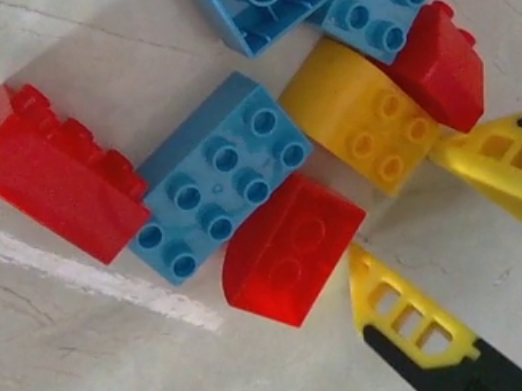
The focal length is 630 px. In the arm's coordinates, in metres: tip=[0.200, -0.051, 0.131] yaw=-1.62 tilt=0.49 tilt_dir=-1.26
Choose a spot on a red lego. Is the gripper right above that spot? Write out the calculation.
Red lego: at (40, 162)
Going straight down, the gripper lands at: (108, 175)
Gap right in the picture: about -0.017 m
Gap up in the picture: about 0.006 m
Picture right, in the arm's axes = (cos(yaw), sin(yaw)) = (cos(-1.62), sin(-1.62)) = (-0.049, -0.999)
Picture up, in the arm's axes = (-sin(yaw), cos(yaw)) = (0.999, -0.049)
Move = gap right * picture right + gap up * picture up = -0.017 * (-0.049, -0.999) + 0.006 * (0.999, -0.049) = (0.007, 0.017) m
New position = tip + move = (0.200, -0.051) + (0.007, 0.017) = (0.207, -0.034) m
Distance to move = sqrt(0.007^2 + 0.017^2) = 0.018 m
Lined up (within 0.02 m)? 0.018 < 0.02, so yes
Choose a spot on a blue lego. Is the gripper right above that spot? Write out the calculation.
Blue lego: at (239, 146)
Going straight down, the gripper lands at: (108, 175)
Gap right in the picture: about 0.043 m
Gap up in the picture: about -0.002 m
Picture right, in the arm's axes = (cos(yaw), sin(yaw)) = (cos(-1.62), sin(-1.62)) = (-0.049, -0.999)
Picture up, in the arm's axes = (-sin(yaw), cos(yaw)) = (0.999, -0.049)
Move = gap right * picture right + gap up * picture up = 0.043 * (-0.049, -0.999) + (-0.002) * (0.999, -0.049) = (-0.004, -0.043) m
New position = tip + move = (0.200, -0.051) + (-0.004, -0.043) = (0.196, -0.094) m
Distance to move = sqrt((-0.004)^2 + (-0.043)^2) = 0.043 m
Lined up (within 0.02 m)? 0.043 >= 0.02, so no
